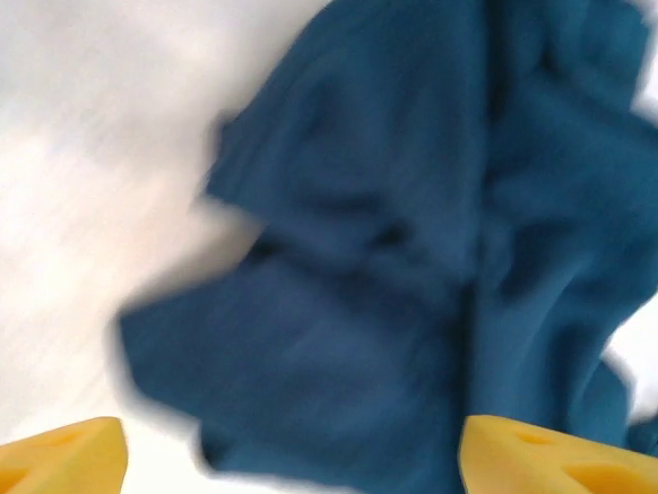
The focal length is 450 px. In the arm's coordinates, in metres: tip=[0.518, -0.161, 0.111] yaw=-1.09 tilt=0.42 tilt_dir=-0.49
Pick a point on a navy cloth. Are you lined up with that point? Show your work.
Navy cloth: pixel (409, 250)
Going straight down, the gripper lands at: (221, 329)
Error right in the picture ~ 0.073 m
Error up in the picture ~ 0.025 m
Picture right, in the arm's axes = (cos(yaw), sin(yaw)) = (cos(-1.09), sin(-1.09)) = (0.462, -0.887)
Picture up, in the arm's axes = (-sin(yaw), cos(yaw)) = (0.887, 0.462)
Move = error right * picture right + error up * picture up = 0.073 * (0.462, -0.887) + 0.025 * (0.887, 0.462) = (0.056, -0.053) m
Goal = tip + move = (0.518, -0.161) + (0.056, -0.053) = (0.574, -0.214) m
Distance to move = sqrt(0.056**2 + (-0.053)**2) = 0.077 m
Lined up (within 0.02 m)? 0.077 >= 0.02, so no
